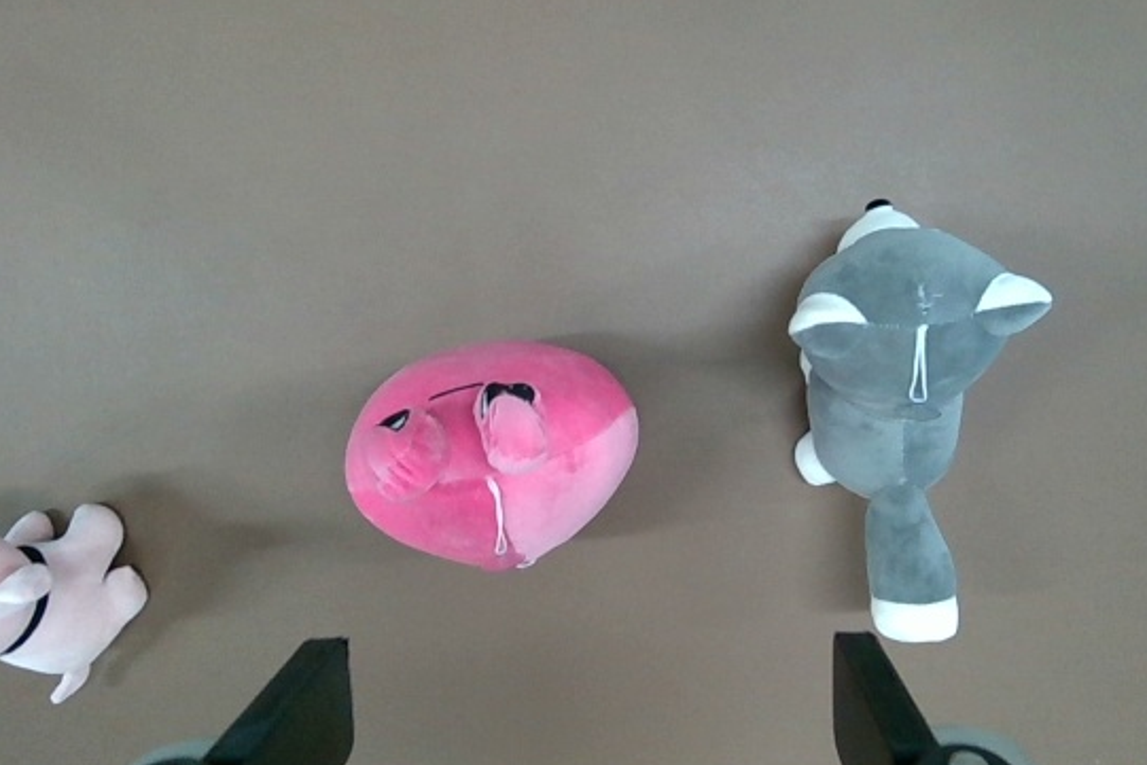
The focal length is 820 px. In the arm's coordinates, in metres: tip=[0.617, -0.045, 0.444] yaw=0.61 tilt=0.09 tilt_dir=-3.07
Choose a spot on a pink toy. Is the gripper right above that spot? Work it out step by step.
Pink toy: at (484, 454)
Where the gripper would land: (673, 388)
Error right in the image: about -0.102 m
Error up in the image: about -0.020 m
Image right, in the arm's axes = (cos(yaw), sin(yaw)) = (cos(0.61), sin(0.61)) = (0.820, 0.573)
Image up, in the arm's axes = (-sin(yaw), cos(yaw)) = (-0.573, 0.820)
Move = error right * image right + error up * image up = -0.102 * (0.820, 0.573) + (-0.020) * (-0.573, 0.820) = (-0.072, -0.075) m
Goal = tip + move = (0.617, -0.045) + (-0.072, -0.075) = (0.545, -0.120) m
Distance to move = sqrt((-0.072)^2 + (-0.075)^2) = 0.104 m
Lined up (within 0.02 m)? 0.104 >= 0.02, so no
